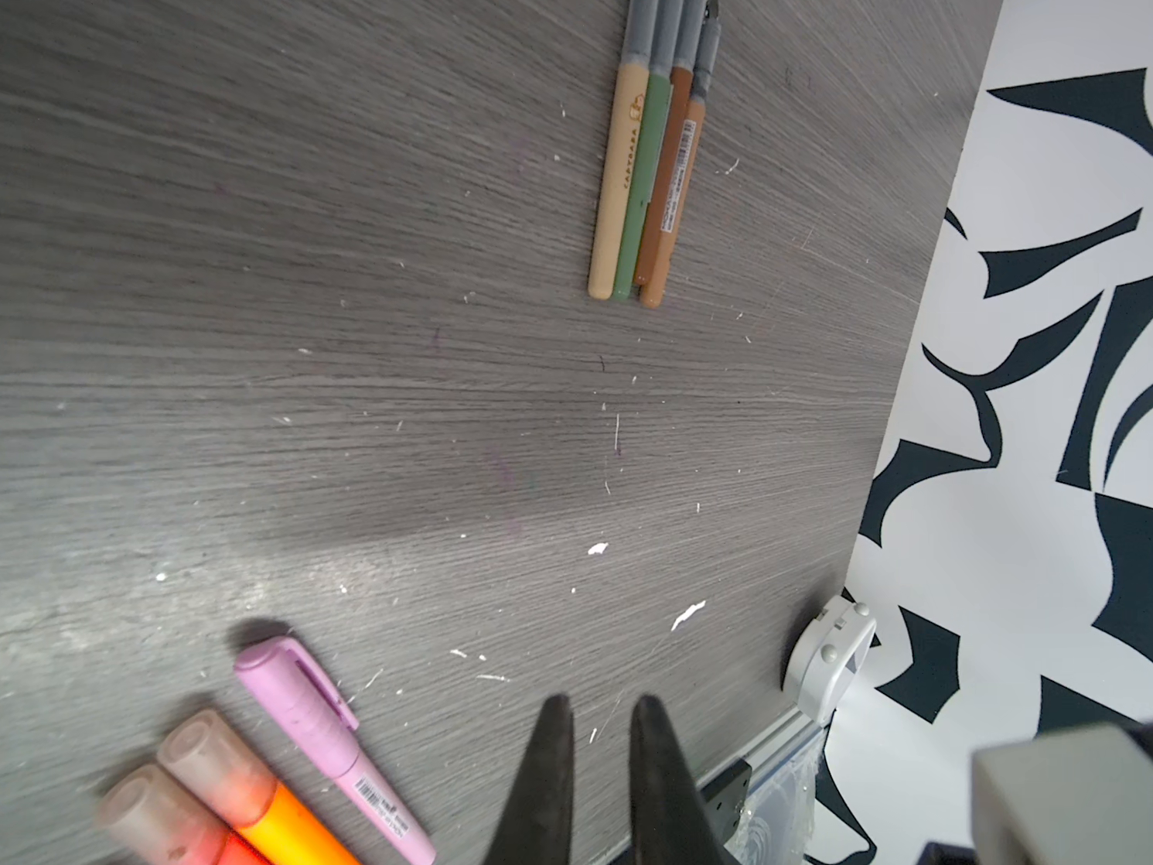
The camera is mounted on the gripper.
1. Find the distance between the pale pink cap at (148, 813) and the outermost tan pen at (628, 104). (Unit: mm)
261
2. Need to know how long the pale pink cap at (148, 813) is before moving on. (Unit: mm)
36
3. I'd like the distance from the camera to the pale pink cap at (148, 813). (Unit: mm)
144
